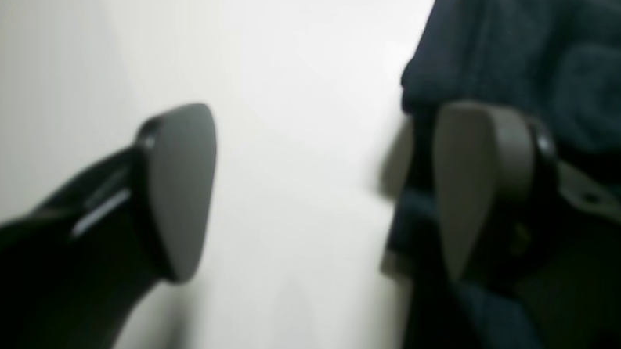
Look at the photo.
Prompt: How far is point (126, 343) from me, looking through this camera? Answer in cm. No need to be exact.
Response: It's 15 centimeters away.

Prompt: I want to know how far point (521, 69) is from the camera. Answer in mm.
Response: It's 118 millimeters away.

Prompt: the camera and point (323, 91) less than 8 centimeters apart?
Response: No

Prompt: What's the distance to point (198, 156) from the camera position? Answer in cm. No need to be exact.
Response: I'd estimate 10 centimeters.

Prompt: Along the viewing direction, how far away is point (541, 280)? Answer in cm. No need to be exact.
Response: Roughly 8 centimeters from the viewpoint.

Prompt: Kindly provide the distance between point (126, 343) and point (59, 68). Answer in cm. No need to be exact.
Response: Looks like 13 centimeters.

